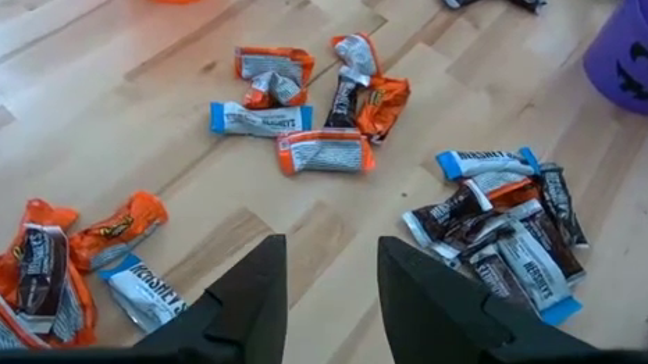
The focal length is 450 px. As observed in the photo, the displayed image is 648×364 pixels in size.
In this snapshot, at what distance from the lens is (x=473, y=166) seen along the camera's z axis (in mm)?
410

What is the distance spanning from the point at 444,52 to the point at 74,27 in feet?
1.280

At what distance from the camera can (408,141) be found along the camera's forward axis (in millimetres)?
433

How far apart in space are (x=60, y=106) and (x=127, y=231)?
15.0cm

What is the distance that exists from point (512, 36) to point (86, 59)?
46.6 centimetres

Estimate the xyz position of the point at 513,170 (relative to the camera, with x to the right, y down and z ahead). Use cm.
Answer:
(17.0, -1.1, 41.7)

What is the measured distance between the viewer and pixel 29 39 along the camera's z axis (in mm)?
415

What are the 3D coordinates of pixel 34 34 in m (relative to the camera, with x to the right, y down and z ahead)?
(-0.285, -0.145, 0.419)

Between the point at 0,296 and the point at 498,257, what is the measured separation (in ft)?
1.190

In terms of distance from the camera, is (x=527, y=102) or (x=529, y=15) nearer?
(x=527, y=102)

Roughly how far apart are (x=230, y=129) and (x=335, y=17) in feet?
0.663

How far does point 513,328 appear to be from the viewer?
66 mm

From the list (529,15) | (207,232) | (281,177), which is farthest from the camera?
(529,15)

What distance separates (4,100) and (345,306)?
0.344 meters

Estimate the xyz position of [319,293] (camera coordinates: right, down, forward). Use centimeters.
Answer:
(-0.4, 8.5, 34.4)

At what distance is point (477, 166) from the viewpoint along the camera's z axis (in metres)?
0.411

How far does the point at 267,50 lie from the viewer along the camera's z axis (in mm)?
421

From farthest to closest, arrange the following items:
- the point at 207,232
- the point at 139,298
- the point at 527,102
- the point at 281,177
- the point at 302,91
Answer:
1. the point at 527,102
2. the point at 302,91
3. the point at 281,177
4. the point at 207,232
5. the point at 139,298

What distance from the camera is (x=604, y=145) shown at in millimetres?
475

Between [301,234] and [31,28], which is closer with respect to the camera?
[301,234]

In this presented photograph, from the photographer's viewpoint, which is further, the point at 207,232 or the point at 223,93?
the point at 223,93

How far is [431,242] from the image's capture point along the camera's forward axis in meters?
0.377

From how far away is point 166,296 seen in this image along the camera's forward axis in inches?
12.02
